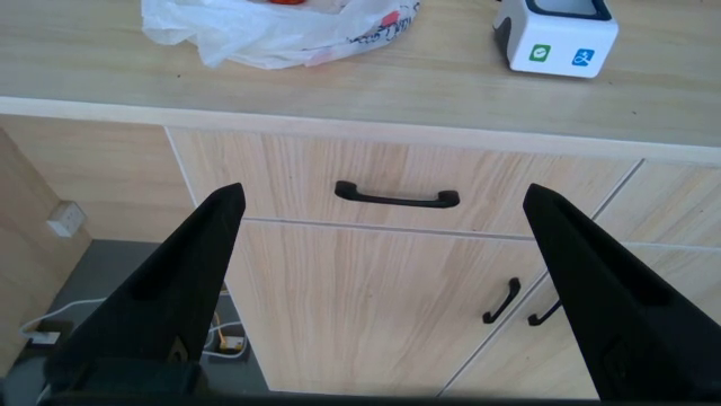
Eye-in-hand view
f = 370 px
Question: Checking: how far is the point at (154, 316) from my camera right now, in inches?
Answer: It's 3.0 in away.

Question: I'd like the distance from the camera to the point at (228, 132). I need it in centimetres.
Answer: I'd say 35.2 cm.

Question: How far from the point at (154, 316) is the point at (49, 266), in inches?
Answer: Close to 56.4 in.

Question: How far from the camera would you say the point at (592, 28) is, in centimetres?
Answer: It's 38.0 cm away.

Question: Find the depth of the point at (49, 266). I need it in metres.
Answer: Around 1.156 m.

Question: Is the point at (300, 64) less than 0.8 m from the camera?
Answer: yep

